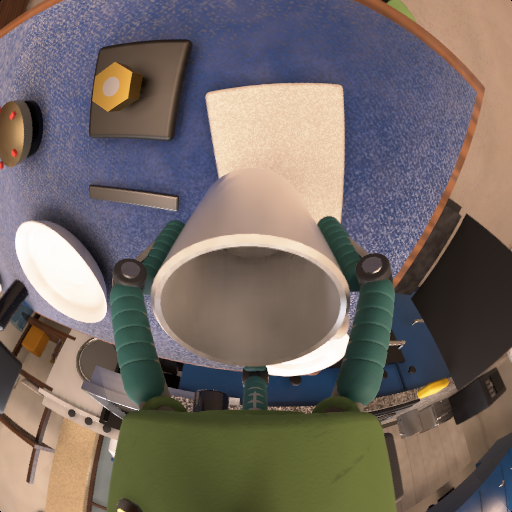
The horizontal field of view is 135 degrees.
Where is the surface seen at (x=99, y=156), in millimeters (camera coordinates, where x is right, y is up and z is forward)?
(-223, 142, 232)

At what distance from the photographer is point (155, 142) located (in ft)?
0.76

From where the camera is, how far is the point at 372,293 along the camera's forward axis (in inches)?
2.58

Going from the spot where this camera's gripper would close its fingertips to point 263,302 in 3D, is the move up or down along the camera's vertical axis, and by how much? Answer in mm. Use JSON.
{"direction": "down", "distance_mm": 23}

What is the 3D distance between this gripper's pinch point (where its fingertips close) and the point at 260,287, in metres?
0.02

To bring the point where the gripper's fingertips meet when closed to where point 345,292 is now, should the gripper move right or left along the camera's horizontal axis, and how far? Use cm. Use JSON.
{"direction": "right", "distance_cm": 3.4}

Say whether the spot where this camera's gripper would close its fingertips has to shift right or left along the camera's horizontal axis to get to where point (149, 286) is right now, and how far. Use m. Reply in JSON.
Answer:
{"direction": "left", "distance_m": 0.041}

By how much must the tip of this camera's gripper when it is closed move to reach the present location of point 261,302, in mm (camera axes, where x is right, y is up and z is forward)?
(5, -23, 7)

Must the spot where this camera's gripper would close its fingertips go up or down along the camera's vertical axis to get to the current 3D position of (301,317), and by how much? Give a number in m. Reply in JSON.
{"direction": "down", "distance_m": 0.026}

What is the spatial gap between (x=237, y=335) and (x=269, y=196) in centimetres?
7.7

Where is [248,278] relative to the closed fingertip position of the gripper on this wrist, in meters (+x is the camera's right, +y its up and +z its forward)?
(-0.004, -0.009, 0.026)

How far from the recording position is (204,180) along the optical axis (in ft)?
0.87

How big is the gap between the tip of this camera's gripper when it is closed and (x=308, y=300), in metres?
0.04

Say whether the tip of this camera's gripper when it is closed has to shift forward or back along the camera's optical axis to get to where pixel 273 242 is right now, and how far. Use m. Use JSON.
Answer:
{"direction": "back", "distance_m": 0.070}

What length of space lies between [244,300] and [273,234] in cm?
8.6

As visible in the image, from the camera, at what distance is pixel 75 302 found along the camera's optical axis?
1.259ft

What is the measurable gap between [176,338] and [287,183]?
10.5cm

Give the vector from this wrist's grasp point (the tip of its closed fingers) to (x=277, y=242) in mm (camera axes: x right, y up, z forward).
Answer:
(8, 11, -70)

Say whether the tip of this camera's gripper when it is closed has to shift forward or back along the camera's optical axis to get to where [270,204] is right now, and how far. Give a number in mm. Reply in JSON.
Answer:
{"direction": "back", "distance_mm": 49}

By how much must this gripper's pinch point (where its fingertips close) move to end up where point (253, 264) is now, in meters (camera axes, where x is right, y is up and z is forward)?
(0.000, 0.000, 0.039)
